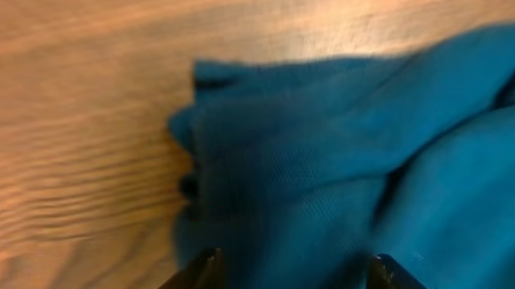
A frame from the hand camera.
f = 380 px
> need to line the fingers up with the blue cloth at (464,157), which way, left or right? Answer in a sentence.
With respect to the fingers, the blue cloth at (464,157) is located on the right.
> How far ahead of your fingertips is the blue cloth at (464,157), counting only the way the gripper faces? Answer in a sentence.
The gripper's remaining advance to be level with the blue cloth at (464,157) is 59 mm.
